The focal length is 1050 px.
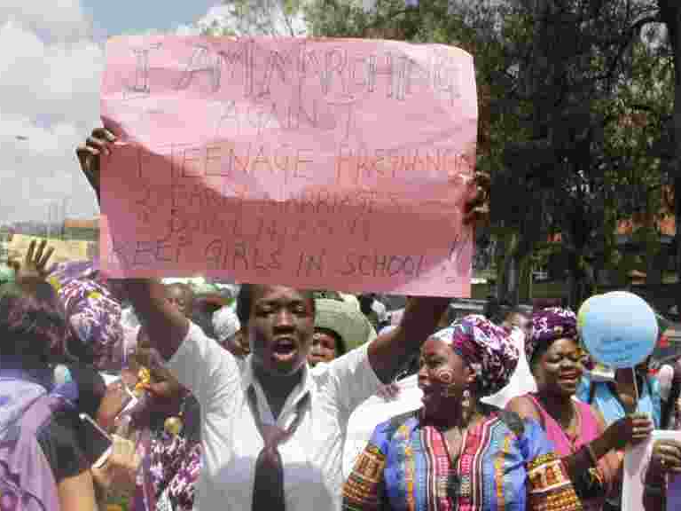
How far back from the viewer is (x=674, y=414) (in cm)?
618

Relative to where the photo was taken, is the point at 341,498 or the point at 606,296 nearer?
the point at 341,498

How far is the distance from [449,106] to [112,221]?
3.59 ft

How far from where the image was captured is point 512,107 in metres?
19.0

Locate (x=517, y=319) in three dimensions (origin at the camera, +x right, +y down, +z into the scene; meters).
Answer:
(1.38, 0.50, 8.26)

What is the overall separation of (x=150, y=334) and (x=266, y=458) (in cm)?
50

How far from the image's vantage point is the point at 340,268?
10.6ft

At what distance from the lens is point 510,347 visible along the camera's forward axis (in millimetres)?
3623

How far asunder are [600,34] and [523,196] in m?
3.06

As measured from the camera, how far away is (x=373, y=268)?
3.24 m

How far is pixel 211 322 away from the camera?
6532 millimetres

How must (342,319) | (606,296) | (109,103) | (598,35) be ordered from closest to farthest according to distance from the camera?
(109,103)
(606,296)
(342,319)
(598,35)

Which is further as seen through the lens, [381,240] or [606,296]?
[606,296]

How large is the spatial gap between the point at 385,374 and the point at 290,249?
478mm

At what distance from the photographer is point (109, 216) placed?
3.11 metres

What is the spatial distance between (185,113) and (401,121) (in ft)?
2.20

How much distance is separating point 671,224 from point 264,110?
31.9 metres

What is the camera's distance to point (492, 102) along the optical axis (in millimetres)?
18975

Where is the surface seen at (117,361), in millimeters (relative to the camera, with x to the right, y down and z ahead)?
(-884, 420, 4137)

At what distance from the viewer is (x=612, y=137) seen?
1925cm

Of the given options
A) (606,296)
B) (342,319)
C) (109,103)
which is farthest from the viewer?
(342,319)

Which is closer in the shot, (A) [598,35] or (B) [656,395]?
(B) [656,395]

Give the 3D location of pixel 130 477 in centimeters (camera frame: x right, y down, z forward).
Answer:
(-72, 76, 359)
